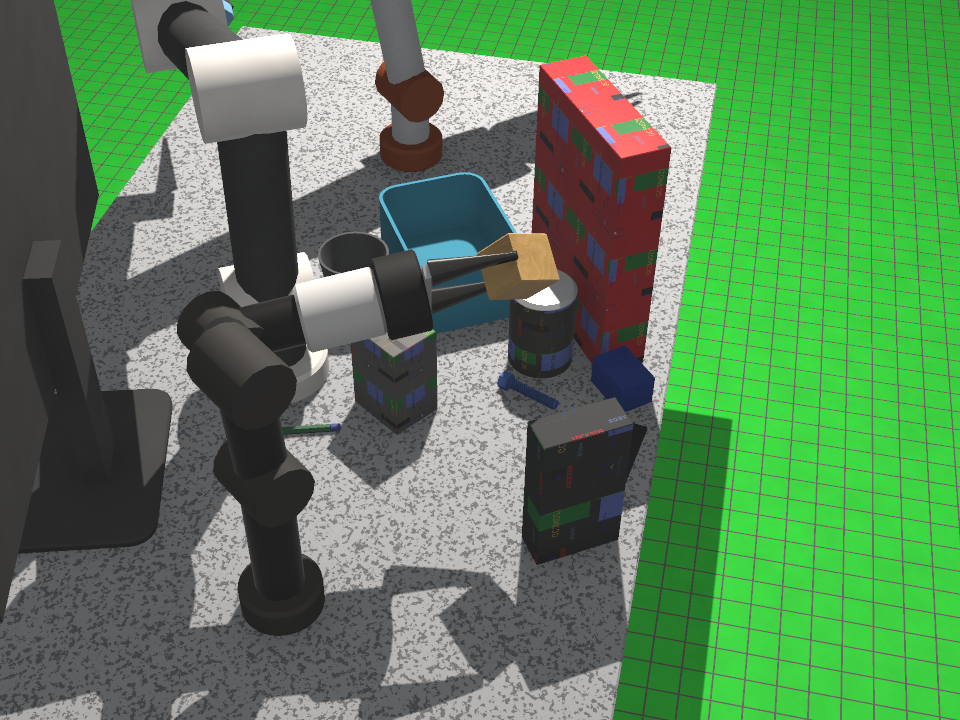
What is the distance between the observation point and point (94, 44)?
3352 mm

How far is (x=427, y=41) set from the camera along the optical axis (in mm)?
3382

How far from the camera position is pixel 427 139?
1752 millimetres

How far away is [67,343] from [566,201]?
1.821 feet

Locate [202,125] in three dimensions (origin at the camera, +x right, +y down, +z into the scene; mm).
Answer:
(-248, -210, 1147)

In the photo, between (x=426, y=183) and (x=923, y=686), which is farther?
(x=923, y=686)

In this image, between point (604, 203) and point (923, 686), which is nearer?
point (604, 203)

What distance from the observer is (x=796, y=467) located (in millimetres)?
2279

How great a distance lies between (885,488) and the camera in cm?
224.4

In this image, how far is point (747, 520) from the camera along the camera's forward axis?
7.177 ft

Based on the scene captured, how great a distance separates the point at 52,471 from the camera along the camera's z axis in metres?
1.332

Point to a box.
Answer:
[599,201]

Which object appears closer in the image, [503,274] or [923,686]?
[503,274]

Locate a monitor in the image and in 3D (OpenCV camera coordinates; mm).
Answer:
(50,329), at (-395, -28, 1180)

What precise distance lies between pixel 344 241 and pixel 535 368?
0.917 ft

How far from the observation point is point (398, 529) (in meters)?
1.293

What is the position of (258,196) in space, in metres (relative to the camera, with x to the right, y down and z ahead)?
(-0.212, -0.157, 1.229)

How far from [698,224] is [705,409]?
575 mm

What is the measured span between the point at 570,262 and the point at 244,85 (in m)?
0.469
